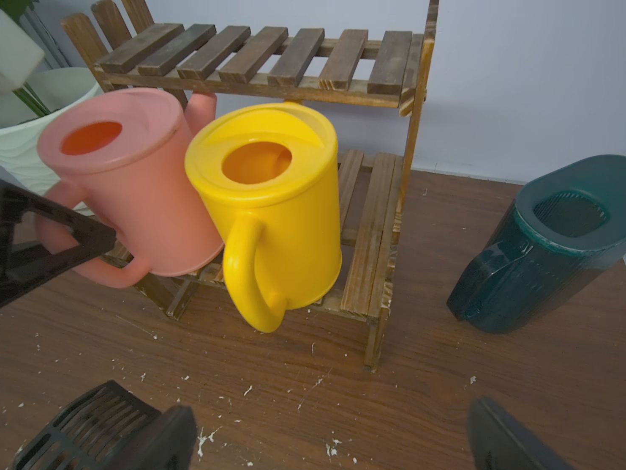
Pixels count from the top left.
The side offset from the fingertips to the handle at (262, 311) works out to 3.8cm left.
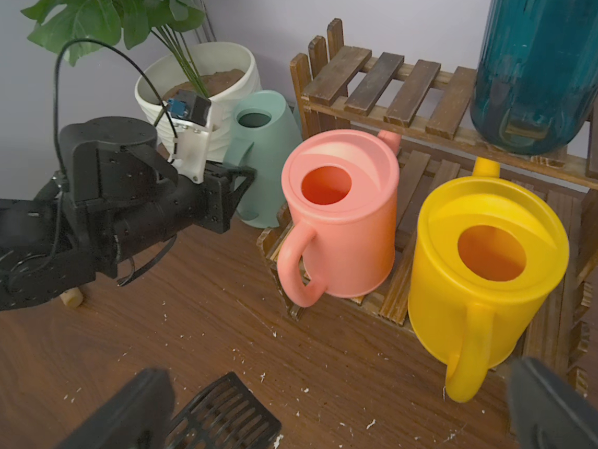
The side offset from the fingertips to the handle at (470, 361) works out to 8.1cm right.
